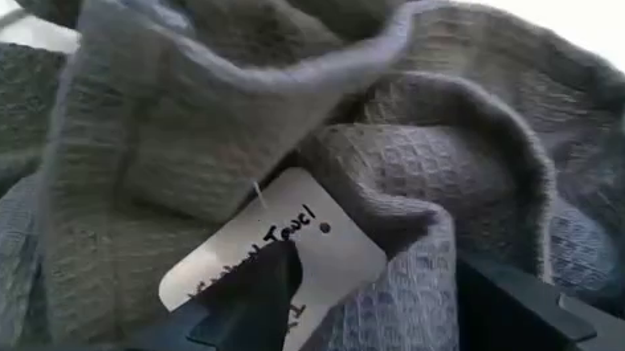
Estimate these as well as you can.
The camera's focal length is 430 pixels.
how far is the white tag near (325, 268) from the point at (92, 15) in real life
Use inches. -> 2.6 inches
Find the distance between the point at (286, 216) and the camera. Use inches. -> 3.9 inches
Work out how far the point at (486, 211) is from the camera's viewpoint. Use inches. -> 4.1 inches
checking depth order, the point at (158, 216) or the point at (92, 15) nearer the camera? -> The point at (92, 15)
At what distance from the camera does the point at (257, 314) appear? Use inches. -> 2.9 inches
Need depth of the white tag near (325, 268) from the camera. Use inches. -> 3.8 inches
